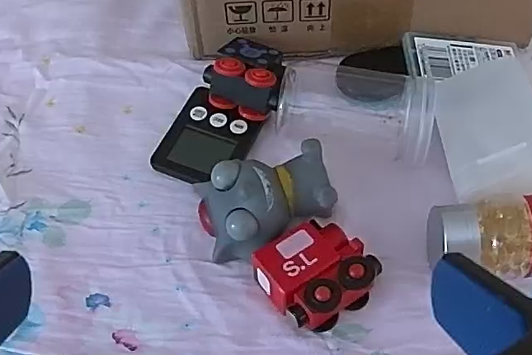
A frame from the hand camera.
Edge to edge, the small red-wheeled toy car spans 5.5cm.
From the viewpoint of this photo, the grey elephant toy is 30.9cm away.
